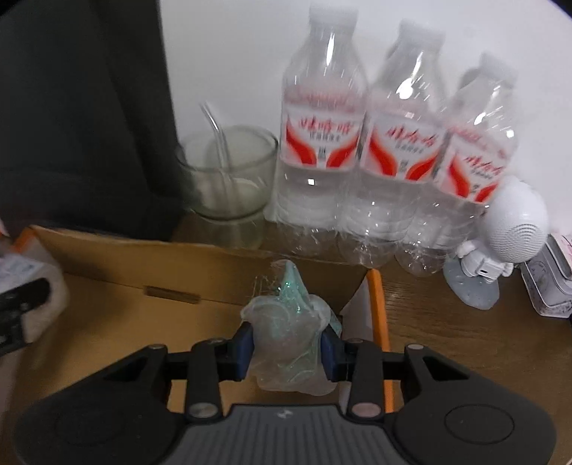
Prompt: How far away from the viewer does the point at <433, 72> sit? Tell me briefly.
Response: From the lens, the point at <433, 72> is about 6.6 in away.

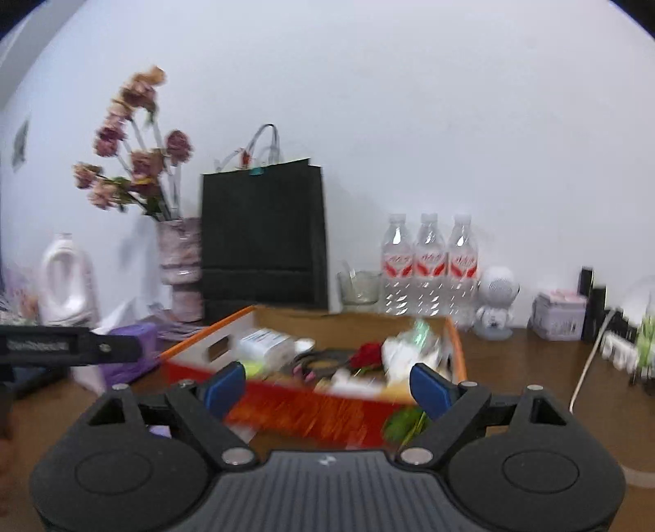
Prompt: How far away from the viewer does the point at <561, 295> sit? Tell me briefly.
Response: From the lens, the point at <561, 295> is about 18.8 in away.

